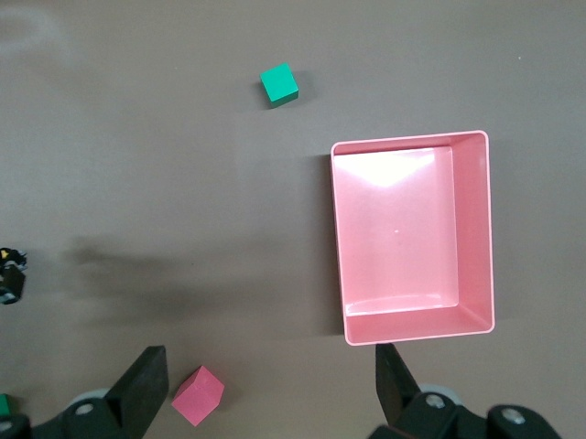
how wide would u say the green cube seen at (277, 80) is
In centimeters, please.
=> 4.9 centimetres
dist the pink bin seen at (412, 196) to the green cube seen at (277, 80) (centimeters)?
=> 31.0 centimetres
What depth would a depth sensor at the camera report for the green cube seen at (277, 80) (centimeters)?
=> 57.2 centimetres
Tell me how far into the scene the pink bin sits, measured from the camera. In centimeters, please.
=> 64.0 centimetres
